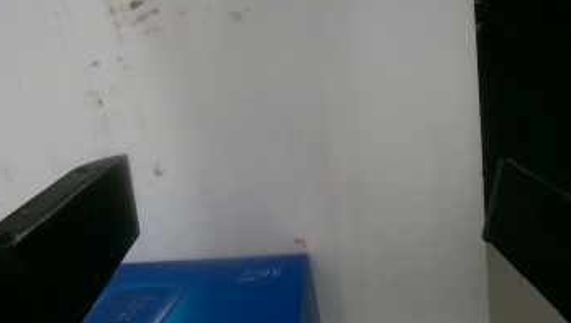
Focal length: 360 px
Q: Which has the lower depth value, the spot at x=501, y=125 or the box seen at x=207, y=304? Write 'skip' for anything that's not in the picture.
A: box seen at x=207, y=304
